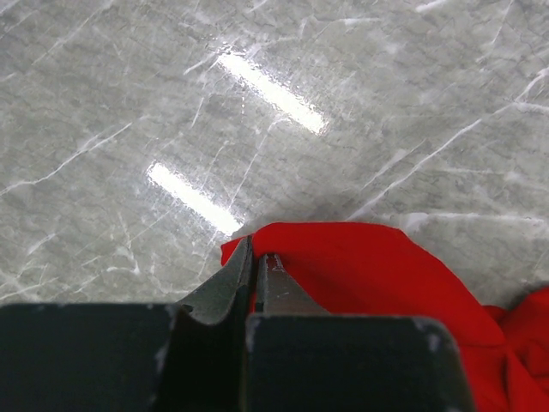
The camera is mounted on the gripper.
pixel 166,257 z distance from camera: 24 cm.
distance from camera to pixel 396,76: 21 cm.
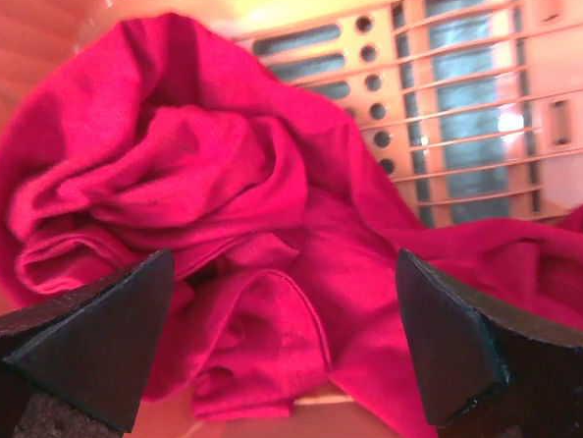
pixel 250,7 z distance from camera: 21 cm.
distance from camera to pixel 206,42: 19 cm.
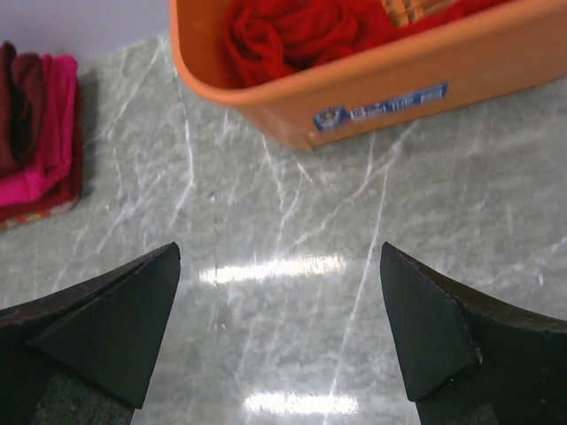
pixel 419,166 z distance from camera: 37 cm.
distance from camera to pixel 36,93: 49 cm.
